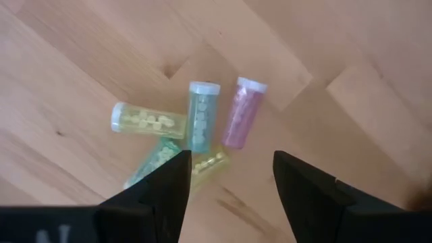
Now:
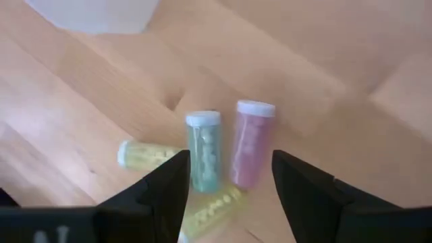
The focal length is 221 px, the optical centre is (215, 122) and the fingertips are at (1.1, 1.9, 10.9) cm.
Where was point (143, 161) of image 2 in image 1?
[134, 124]
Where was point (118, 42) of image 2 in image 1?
out of view
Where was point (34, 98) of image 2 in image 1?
out of view
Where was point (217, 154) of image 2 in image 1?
[209, 121]
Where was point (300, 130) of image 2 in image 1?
[278, 105]
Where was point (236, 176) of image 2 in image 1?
[227, 139]
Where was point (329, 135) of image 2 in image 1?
[297, 112]
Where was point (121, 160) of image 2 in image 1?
[113, 122]
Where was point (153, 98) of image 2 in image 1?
[150, 65]
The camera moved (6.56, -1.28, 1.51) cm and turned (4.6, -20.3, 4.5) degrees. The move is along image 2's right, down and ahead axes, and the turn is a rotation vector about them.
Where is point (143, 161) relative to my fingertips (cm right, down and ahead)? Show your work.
Same point in image 1: (134, 124)
Lens distortion: small
With the camera's turn undone = (134, 124) rotated by (-4.6, 20.3, -4.5) degrees = (217, 144)
Parallax in x = 217 - 143 = 74 px
Pixels from centre = 217 - 215 = 2 px
Depth = (focal length × move right - pixels from centre × move ahead) / parallax = (221 × 6.56 - 2 × 1.51) / 74 = (1449.76 - 3.02) / 74 = 1446.74 / 74 = 19.6 cm
Right of the camera = (x - centre x) × depth / focal length = (143 - 215) × 19.6 / 221 = -6.4 cm
Down from the camera = (y - centre y) × depth / focal length = (161 - 122) × 19.6 / 221 = 3.5 cm
Offset = (right, down, depth) - fingertips = (-6.4, 3.5, 19.6) - (1.1, 1.9, 10.9) = (-7.5, 1.6, 8.7) cm
Between the fingers? no
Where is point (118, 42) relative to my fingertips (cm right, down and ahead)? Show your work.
Same point in image 1: out of view, so can't triangulate
Estimated depth ≈ 19.4 cm
Right of the camera = (x - centre x) × depth / focal length = (118 - 215) × 19.4 / 221 = -8.5 cm
Down from the camera = (y - centre y) × depth / focal length = (42 - 122) × 19.4 / 221 = -7.0 cm
Offset = (right, down, depth) - fingertips = (-8.5, -7.0, 19.4) - (1.1, 1.9, 10.9) = (-9.6, -8.9, 8.5) cm
Between the fingers? no
